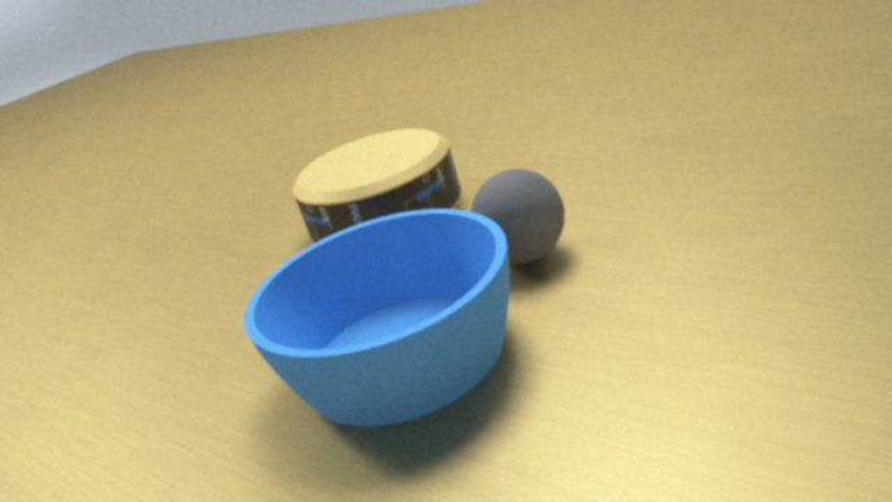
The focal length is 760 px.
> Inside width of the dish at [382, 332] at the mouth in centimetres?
around 9.0 centimeters
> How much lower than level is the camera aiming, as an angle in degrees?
around 26°
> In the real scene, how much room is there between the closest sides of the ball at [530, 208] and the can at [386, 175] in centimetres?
around 4.5 centimeters
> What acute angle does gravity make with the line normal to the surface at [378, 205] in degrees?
around 90°
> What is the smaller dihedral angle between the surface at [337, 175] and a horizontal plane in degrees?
around 0°
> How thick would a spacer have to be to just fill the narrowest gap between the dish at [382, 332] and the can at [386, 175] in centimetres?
around 4.6 centimeters
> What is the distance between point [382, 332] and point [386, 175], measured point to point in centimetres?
around 9.3 centimeters
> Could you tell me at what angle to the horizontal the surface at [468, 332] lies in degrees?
around 78°
